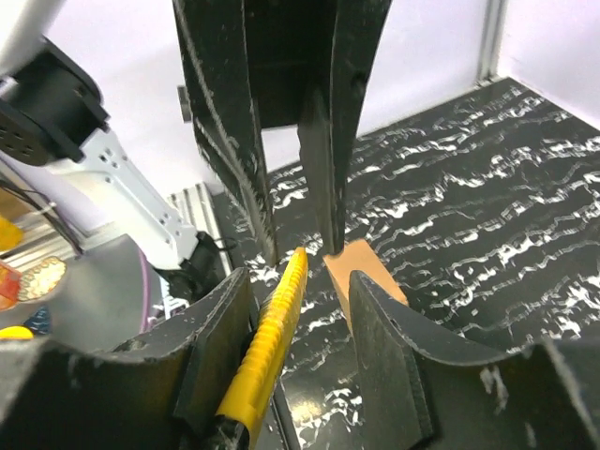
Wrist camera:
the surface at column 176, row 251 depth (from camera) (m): 0.488
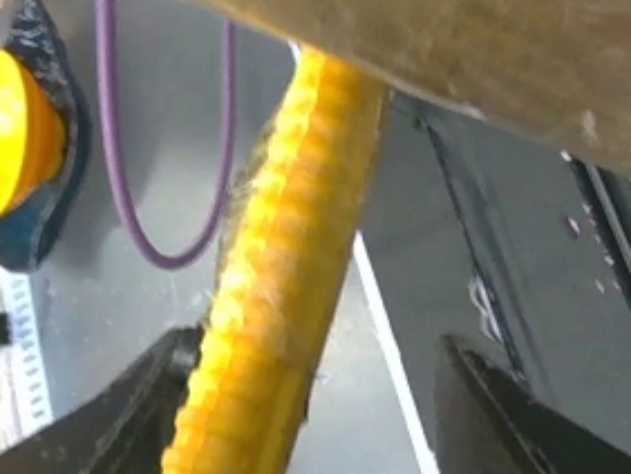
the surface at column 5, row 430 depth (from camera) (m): 0.115
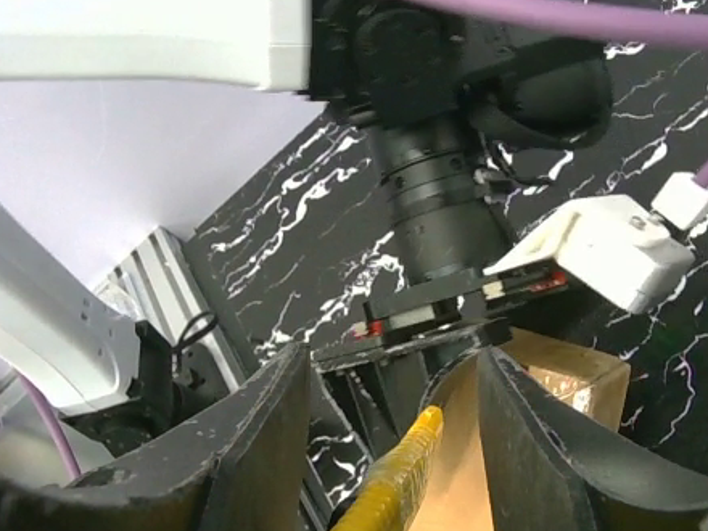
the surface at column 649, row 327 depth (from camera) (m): 0.411
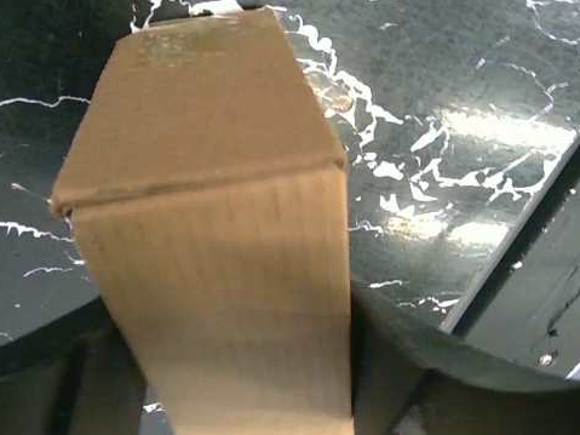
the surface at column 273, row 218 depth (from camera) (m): 0.083
